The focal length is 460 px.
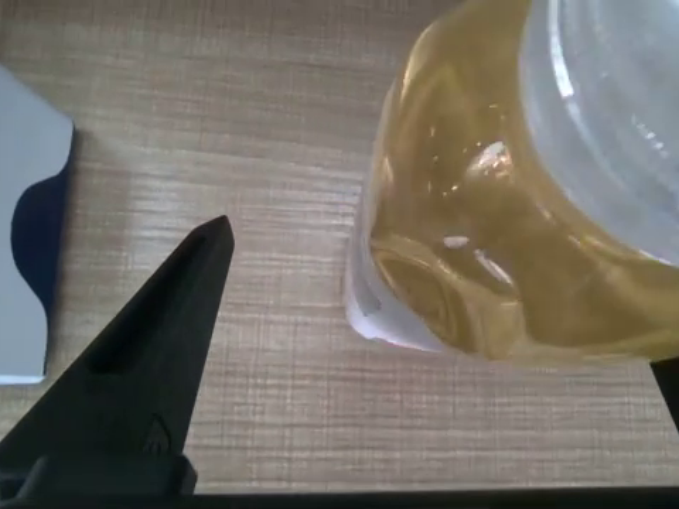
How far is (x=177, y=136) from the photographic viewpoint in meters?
0.21

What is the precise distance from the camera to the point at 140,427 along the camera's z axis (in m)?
0.07

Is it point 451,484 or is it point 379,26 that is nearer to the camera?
point 451,484

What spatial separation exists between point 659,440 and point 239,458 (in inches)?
7.24

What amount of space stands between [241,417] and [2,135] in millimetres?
131

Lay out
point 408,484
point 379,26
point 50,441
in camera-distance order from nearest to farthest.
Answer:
point 50,441 < point 408,484 < point 379,26

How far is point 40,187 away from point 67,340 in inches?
2.42

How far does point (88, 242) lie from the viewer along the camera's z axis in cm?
20.2

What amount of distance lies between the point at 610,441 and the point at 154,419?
0.20 meters

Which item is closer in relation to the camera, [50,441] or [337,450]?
[50,441]

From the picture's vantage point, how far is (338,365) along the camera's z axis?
196mm

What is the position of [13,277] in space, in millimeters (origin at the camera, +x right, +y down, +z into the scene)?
(-109, 8, 163)

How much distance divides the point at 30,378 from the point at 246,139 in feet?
0.41

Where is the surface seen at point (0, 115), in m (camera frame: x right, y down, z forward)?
(-0.109, -0.045, 0.157)

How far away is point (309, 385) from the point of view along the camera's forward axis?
0.19 metres

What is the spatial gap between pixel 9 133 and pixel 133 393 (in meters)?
0.13

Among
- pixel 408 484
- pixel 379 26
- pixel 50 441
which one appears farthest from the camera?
pixel 379 26

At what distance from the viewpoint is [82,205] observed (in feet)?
0.67

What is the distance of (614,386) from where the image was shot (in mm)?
199

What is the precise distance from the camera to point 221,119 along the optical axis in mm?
217

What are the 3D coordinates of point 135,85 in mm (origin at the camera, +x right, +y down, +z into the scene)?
(-93, -78, 218)

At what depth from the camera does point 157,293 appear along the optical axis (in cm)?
9.1
